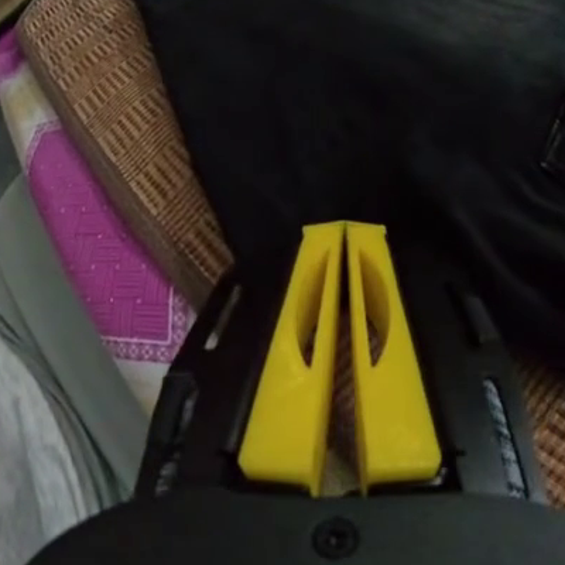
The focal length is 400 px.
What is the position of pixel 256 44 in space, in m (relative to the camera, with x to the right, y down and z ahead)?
(-0.024, -0.173, 0.263)

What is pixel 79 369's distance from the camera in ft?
1.324

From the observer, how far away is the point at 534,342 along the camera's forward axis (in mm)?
150

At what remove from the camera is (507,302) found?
15.1cm

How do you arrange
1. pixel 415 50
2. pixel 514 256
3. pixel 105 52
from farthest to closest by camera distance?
pixel 105 52, pixel 415 50, pixel 514 256

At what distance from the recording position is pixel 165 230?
250 mm

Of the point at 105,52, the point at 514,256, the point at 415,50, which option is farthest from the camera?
the point at 105,52

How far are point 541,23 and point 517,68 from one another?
0.061 meters

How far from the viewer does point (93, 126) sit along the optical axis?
31.4 centimetres

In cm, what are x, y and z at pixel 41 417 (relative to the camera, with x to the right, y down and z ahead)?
(-22.9, 13.0, 33.8)

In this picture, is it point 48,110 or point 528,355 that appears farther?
point 48,110

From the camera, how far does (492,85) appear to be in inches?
7.52

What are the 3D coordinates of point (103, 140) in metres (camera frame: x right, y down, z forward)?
(-0.151, -0.111, 0.303)

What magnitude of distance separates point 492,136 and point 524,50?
8.4cm

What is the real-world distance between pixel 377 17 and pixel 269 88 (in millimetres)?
98

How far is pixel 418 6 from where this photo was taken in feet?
0.770

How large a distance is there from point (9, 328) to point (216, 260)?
38.8cm

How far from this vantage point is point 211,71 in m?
0.266

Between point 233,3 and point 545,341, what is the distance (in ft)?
1.128

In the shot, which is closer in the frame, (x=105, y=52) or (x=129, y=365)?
(x=129, y=365)

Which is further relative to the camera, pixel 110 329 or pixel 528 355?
pixel 110 329

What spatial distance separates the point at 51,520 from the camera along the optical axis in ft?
0.871

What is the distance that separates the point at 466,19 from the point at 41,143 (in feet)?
1.275
